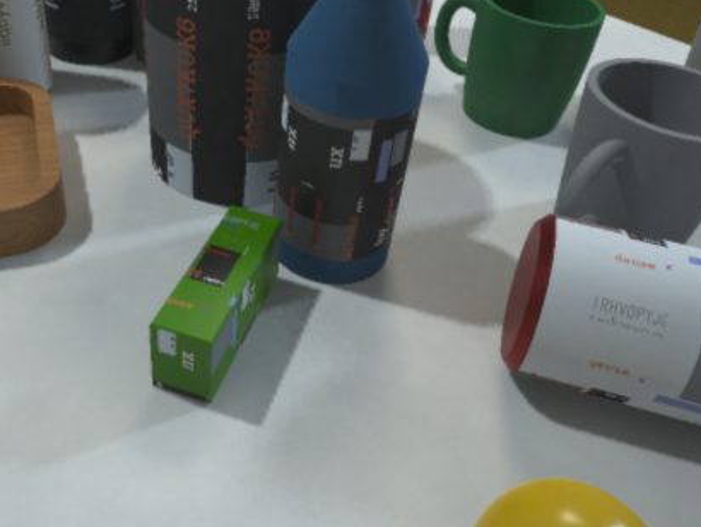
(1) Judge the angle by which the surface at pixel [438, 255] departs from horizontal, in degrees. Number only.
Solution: 0
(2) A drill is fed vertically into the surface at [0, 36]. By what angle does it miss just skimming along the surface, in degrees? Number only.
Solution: 0
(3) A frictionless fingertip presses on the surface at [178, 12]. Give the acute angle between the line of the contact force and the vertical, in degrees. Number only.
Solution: 90
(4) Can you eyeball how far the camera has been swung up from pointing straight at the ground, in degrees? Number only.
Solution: 49
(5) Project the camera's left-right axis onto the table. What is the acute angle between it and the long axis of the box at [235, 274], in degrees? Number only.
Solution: 75
